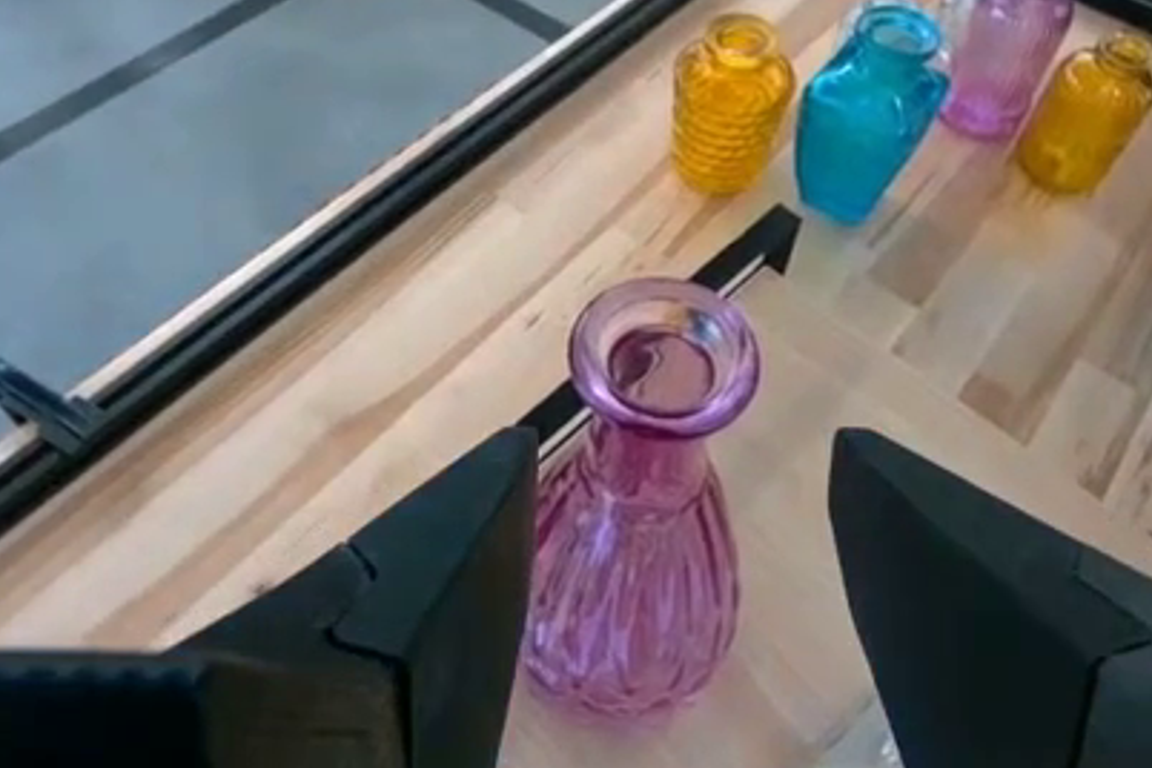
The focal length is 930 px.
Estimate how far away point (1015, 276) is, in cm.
57.3
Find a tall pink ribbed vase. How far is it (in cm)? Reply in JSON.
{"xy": [637, 591], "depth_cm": 21.2}
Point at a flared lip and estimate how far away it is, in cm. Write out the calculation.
Position in the image: (700, 419)
Edges: (571, 356), (757, 356)
Apparent size = 757 − 571 = 186 px
Physical size ≈ 3.4 cm
Depth = focal length × physical size ÷ apparent size = 930 × 3.4 ÷ 186 = 17.0 cm
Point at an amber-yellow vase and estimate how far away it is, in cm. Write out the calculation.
Position in the image: (732, 101)
Edges: (733, 15), (733, 190)
Apparent size = 190 − 15 = 175 px
Physical size ≈ 10.7 cm
Depth = focal length × physical size ÷ apparent size = 930 × 10.7 ÷ 175 = 56.9 cm
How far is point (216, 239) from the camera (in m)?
1.65
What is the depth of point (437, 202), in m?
0.58
